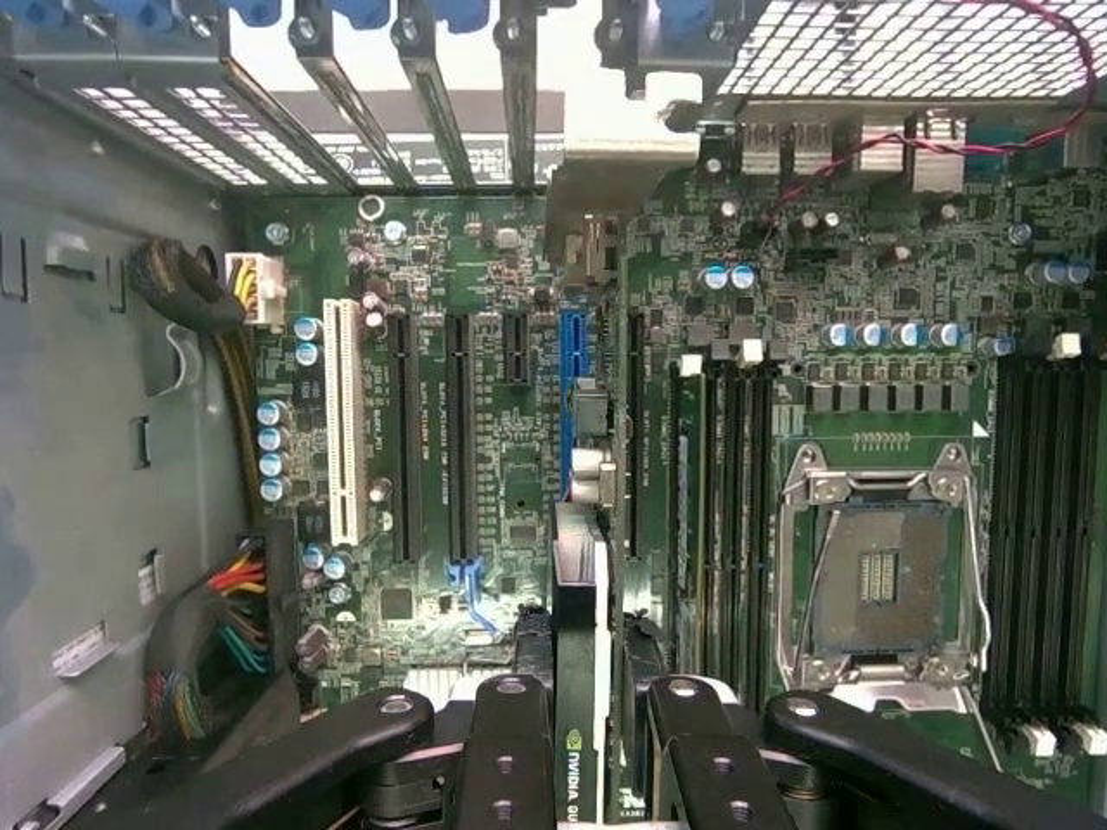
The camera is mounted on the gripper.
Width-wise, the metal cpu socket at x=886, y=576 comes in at 5.2 cm.
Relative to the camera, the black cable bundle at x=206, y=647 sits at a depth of 19.6 cm.
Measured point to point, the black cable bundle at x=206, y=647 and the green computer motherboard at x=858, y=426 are 23.1 cm apart.
